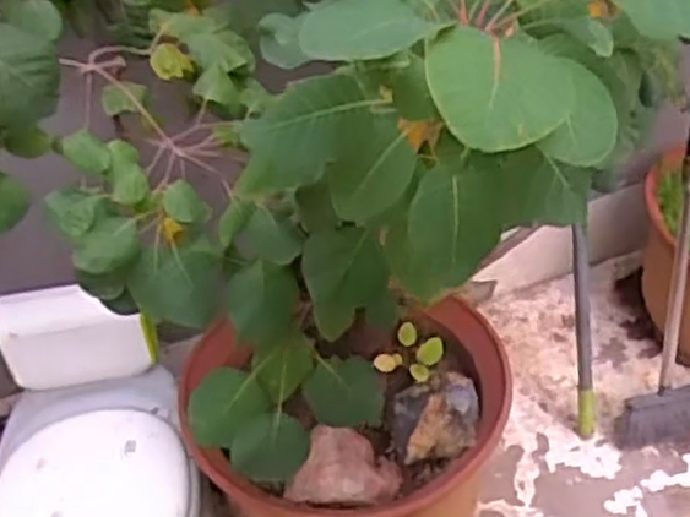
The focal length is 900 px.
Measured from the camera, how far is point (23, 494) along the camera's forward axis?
1167 millimetres

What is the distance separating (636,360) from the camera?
5.451 ft

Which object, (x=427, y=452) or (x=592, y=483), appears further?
(x=592, y=483)

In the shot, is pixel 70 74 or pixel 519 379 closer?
pixel 70 74

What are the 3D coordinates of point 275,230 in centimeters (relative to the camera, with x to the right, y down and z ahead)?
(-6.4, -2.5, 84.7)

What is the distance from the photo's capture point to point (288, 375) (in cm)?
90.2

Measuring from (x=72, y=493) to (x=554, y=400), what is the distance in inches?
33.59

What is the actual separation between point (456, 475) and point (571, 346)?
622mm

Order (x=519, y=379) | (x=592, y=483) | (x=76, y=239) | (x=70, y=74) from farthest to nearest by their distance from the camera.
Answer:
(x=519, y=379)
(x=592, y=483)
(x=70, y=74)
(x=76, y=239)

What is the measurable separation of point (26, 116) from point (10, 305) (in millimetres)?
470

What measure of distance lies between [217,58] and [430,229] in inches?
19.04

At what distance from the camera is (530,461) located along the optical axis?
1502mm

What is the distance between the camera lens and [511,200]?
489 millimetres

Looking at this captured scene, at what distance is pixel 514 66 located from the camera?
1.285 feet

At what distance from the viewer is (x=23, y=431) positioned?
4.196 ft

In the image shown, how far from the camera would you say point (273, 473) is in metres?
0.905

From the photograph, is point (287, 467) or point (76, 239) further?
point (287, 467)

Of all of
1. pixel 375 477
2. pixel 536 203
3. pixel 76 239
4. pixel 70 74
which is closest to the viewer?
pixel 536 203

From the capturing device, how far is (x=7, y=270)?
1331 mm

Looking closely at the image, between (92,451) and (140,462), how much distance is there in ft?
0.213

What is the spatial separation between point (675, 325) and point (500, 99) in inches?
50.44

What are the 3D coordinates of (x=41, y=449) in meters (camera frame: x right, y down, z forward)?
(-0.408, 0.258, 1.222)

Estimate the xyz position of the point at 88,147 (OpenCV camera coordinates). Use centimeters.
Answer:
(-22.4, -9.6, 81.6)
